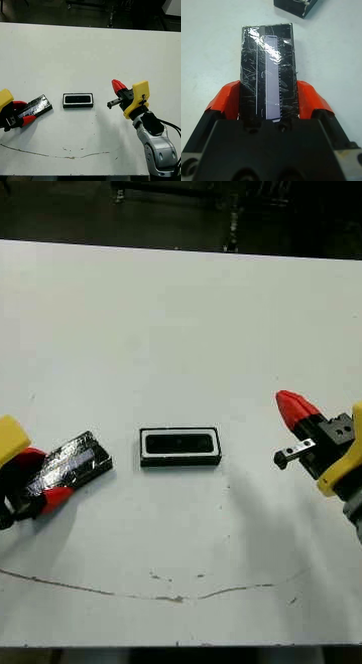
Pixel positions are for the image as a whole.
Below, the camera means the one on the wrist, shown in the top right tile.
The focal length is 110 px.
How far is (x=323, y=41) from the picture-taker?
0.14m

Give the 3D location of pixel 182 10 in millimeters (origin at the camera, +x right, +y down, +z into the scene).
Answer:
(-129, -116, 160)

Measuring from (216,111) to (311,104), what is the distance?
66 millimetres

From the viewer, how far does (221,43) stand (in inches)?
5.74

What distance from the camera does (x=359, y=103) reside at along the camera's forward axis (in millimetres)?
120

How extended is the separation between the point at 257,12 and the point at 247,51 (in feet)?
0.24

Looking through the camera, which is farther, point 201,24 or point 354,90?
point 201,24

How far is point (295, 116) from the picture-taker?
102 millimetres

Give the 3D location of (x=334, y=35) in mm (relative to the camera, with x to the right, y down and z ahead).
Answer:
(75, -65, 140)

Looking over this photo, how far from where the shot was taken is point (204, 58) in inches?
5.61

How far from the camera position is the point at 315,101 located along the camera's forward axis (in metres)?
0.08

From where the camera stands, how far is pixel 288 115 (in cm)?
10.2

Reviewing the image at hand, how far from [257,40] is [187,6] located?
0.434ft

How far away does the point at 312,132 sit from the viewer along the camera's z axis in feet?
0.18

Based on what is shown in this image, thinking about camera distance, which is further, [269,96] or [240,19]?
[240,19]

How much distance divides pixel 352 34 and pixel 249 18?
0.13 m
